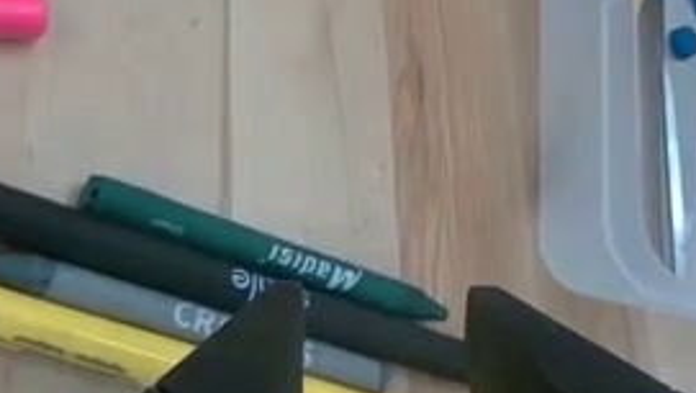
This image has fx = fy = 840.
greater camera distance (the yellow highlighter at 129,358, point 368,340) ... point 368,340
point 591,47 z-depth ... 210 millimetres
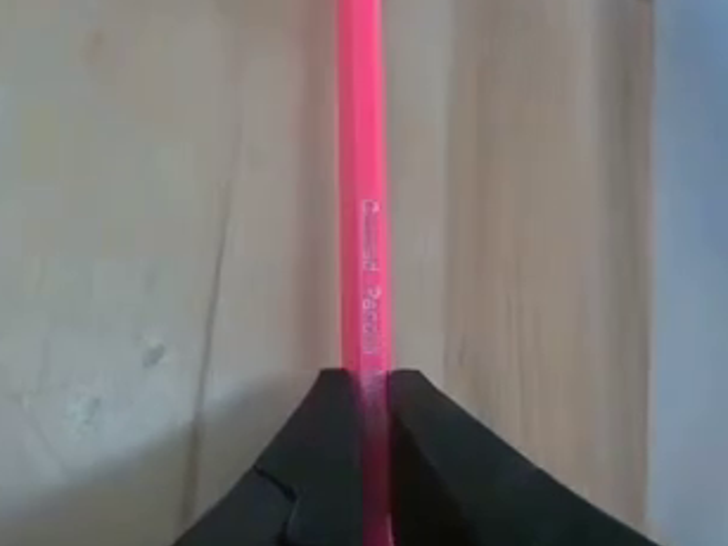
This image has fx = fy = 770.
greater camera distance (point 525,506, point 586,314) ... point 586,314
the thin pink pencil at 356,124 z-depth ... 128 millimetres
